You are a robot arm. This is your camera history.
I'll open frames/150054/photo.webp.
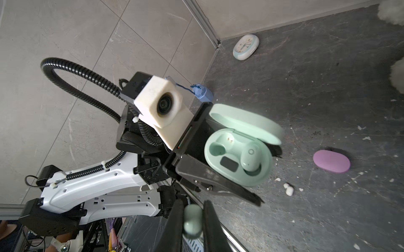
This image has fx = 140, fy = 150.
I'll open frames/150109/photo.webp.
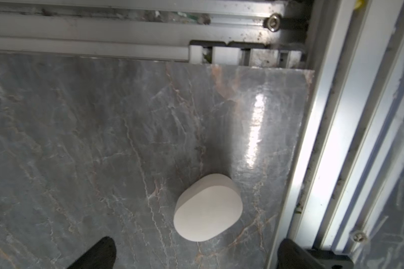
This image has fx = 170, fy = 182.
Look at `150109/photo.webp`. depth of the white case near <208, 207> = 5.2 in
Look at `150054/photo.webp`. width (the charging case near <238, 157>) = 2.2 in
